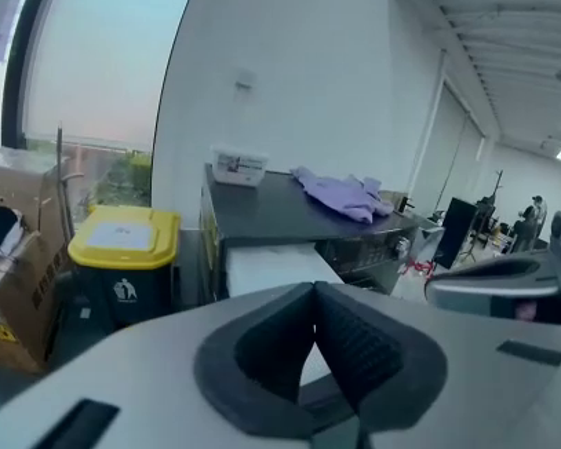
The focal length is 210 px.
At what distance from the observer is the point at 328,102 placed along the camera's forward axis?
113.3cm

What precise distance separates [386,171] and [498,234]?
4.527 m

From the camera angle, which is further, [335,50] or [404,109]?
[404,109]

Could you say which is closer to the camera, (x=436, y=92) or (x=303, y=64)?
(x=303, y=64)

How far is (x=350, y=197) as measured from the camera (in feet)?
1.687

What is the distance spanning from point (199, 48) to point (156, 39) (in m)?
0.360

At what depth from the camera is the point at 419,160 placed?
1880 millimetres

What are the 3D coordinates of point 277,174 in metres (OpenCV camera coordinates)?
(-0.013, -0.195, 0.796)

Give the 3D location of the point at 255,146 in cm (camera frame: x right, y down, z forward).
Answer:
(-14.4, -42.3, 108.9)

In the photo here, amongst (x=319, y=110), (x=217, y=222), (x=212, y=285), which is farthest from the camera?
(x=319, y=110)

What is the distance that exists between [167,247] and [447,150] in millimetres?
3757

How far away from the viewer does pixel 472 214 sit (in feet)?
7.347

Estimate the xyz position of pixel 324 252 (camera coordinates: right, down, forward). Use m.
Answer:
(0.088, 0.059, 0.420)

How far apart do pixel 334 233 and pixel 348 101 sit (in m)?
1.185

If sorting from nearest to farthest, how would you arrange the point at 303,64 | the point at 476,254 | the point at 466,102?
the point at 303,64 → the point at 466,102 → the point at 476,254

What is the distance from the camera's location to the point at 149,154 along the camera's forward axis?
1.102 meters

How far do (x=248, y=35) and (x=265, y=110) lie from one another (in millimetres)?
404

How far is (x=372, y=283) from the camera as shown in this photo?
0.553m

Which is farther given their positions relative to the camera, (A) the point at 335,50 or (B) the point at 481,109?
(B) the point at 481,109

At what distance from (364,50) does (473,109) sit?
3105 millimetres

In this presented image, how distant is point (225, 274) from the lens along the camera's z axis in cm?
37.2

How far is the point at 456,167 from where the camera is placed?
3016 mm

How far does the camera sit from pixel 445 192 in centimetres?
316.5
